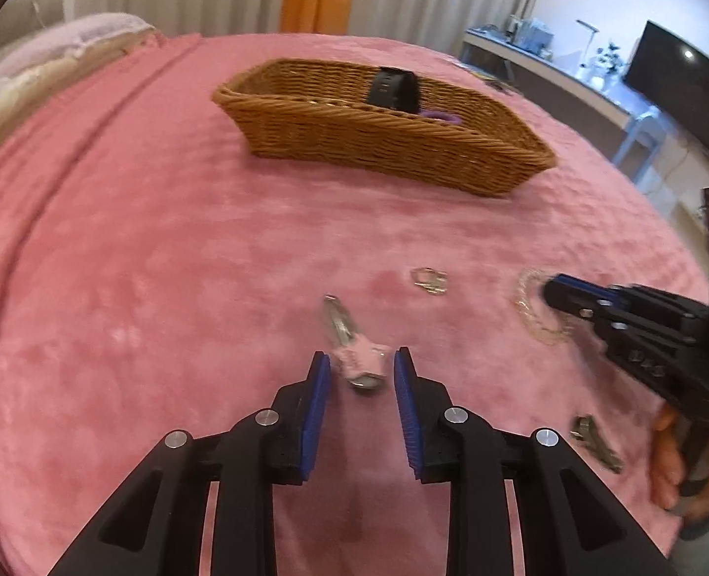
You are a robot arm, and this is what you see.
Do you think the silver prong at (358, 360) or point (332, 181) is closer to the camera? the silver prong at (358, 360)
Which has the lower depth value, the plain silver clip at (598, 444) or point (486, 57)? the plain silver clip at (598, 444)
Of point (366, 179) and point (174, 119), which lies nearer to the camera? point (366, 179)
